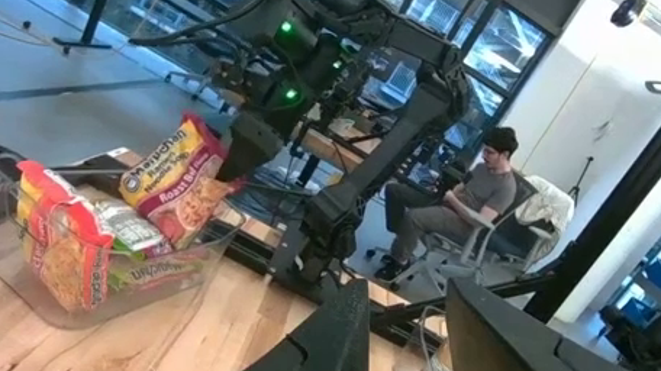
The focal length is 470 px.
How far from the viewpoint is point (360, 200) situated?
0.724 meters

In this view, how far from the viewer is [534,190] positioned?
133.83 inches

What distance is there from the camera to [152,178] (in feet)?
1.832

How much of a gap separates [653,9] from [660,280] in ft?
7.904

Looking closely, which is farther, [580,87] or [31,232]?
[580,87]

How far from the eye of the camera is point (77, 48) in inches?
159.25

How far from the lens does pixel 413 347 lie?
0.743 meters

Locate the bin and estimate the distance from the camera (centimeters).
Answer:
[107, 242], 45.5 centimeters

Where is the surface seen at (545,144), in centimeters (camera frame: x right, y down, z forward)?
(205.1, -39.5, 433.5)

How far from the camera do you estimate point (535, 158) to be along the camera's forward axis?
4373mm

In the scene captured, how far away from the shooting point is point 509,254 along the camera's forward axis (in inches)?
134.20

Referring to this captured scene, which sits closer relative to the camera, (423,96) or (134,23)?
(423,96)

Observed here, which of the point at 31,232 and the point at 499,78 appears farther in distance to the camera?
the point at 499,78

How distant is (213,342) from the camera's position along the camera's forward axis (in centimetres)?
55.5

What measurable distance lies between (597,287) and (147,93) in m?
4.340

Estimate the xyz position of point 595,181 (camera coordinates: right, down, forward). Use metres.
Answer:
(2.534, -0.040, 4.289)

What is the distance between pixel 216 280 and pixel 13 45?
11.639 ft

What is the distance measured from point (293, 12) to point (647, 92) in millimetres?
4650
